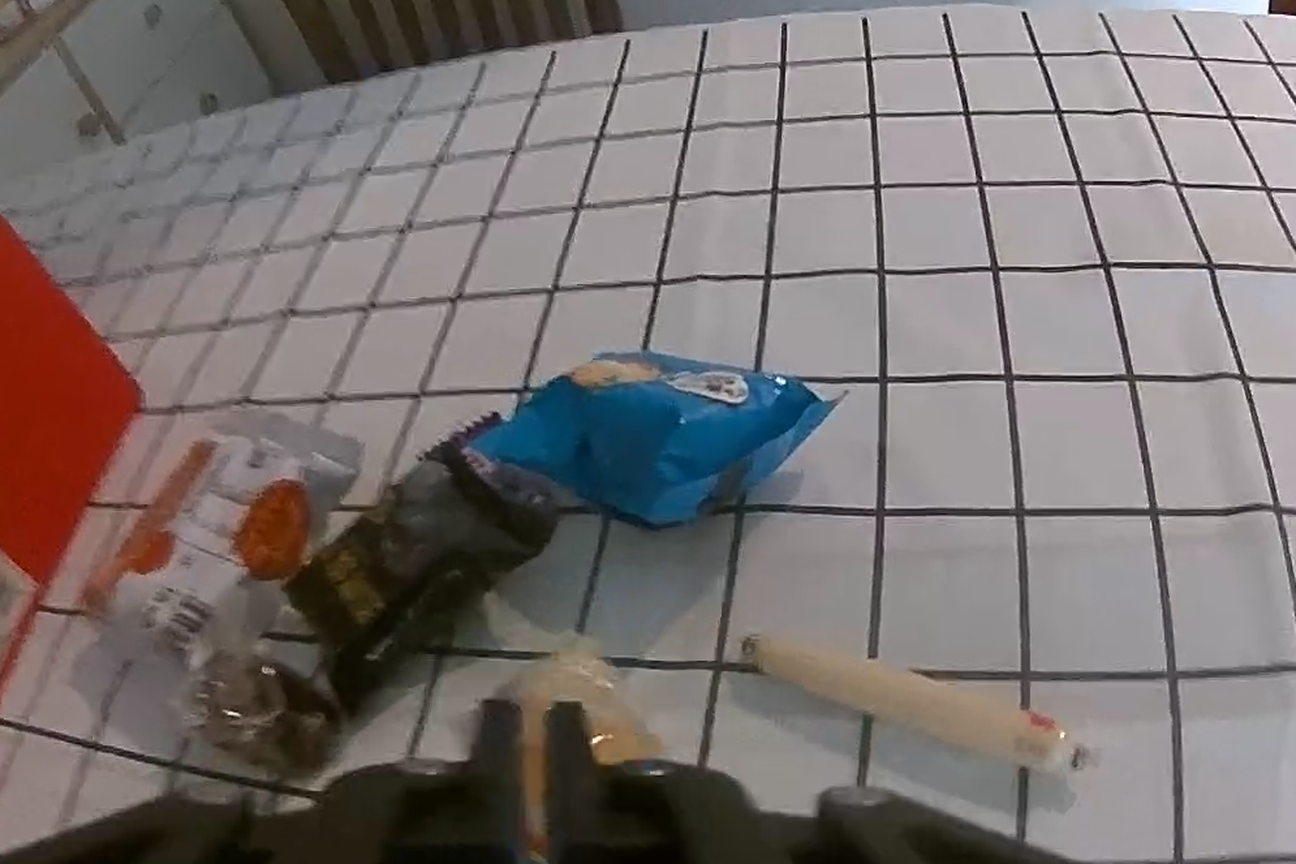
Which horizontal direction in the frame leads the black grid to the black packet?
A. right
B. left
B. left
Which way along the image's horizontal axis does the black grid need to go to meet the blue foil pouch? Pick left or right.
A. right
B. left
B. left
